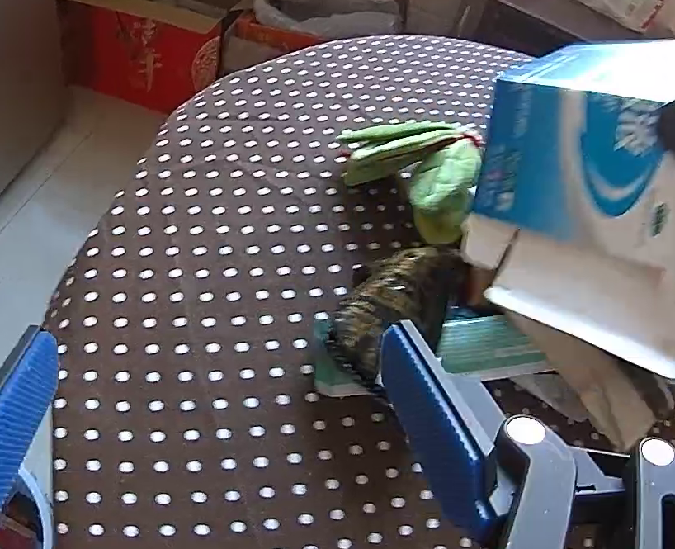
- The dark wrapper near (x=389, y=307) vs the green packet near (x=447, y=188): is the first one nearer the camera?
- Yes.
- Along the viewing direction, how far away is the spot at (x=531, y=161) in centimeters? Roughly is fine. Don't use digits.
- Twenty centimetres.
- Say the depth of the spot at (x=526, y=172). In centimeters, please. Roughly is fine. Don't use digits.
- Twenty centimetres.
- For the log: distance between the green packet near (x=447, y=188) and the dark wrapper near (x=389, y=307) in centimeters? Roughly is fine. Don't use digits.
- Seven centimetres.
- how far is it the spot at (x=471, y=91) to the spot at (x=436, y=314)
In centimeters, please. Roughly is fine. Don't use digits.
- Twenty-two centimetres.
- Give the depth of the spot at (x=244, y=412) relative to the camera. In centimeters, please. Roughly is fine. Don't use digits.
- Nineteen centimetres.
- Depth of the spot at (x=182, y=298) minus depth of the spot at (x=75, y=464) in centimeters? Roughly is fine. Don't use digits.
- Five centimetres.
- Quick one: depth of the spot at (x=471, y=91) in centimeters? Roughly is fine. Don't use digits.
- Thirty-six centimetres.
